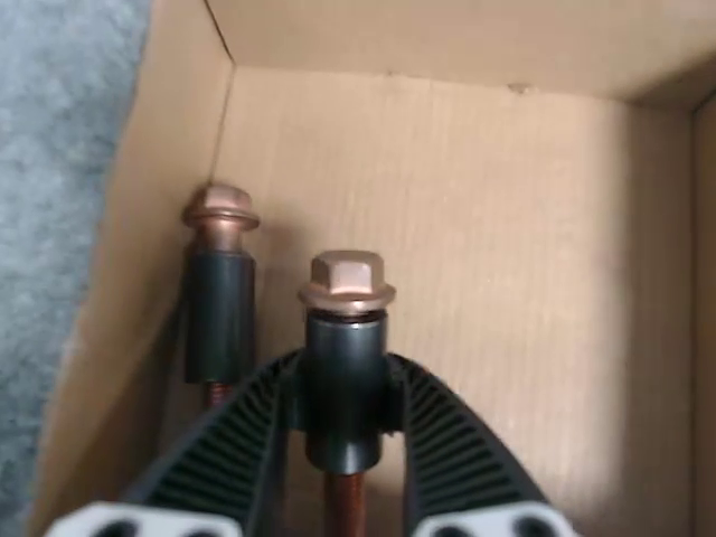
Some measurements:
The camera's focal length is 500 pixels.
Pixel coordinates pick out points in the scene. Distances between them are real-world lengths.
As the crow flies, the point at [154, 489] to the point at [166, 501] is three millimetres.
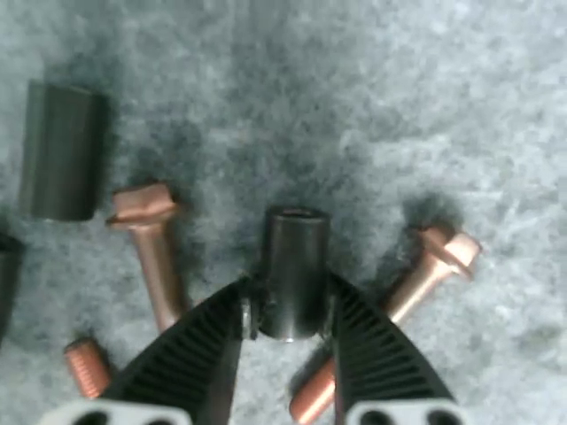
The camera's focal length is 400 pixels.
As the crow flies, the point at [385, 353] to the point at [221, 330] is thirty-nine millimetres.
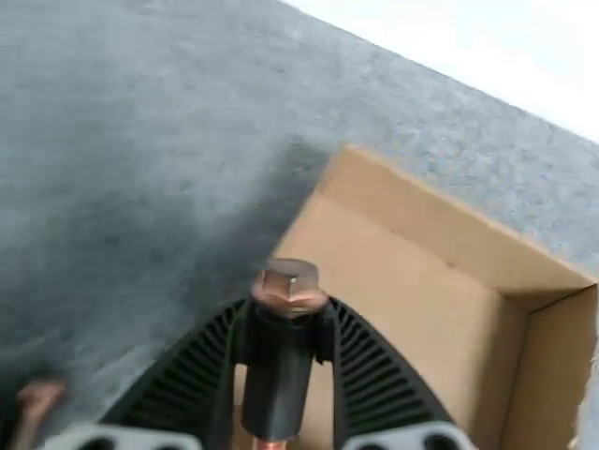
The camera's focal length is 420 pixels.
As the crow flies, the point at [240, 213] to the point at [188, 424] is one hundred eighty-three millimetres.
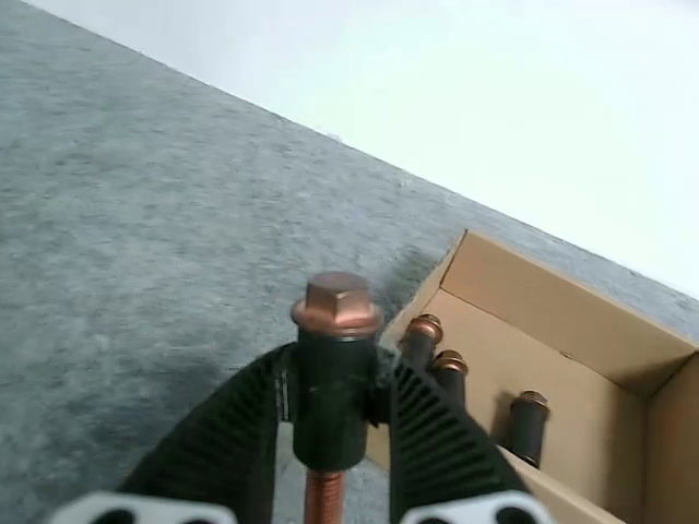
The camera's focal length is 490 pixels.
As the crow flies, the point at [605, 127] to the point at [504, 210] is one hundred six millimetres.
